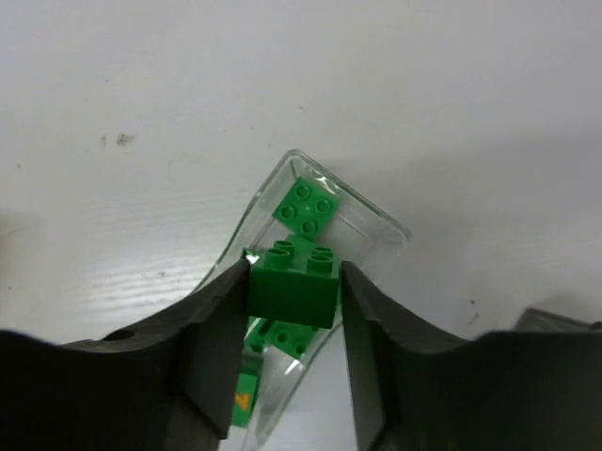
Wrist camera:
> Is 0.3 inches more than the distance from the fingertips to the dark green brick at (291, 300)?
Nope.
